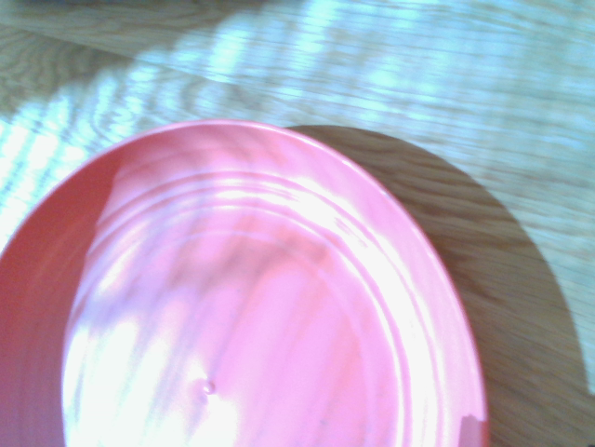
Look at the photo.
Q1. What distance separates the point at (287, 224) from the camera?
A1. Maybe 0.226 meters.

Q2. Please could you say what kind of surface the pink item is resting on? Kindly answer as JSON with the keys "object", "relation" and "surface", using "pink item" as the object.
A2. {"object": "pink item", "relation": "on", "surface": "wood-grain surface"}

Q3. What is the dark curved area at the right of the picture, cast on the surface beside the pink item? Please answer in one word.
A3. Shadow

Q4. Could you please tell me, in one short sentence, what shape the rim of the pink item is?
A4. The rim is round.

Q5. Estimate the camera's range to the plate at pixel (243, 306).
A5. It's about 0.225 meters away.

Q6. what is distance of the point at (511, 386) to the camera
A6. 0.195 meters from the camera.

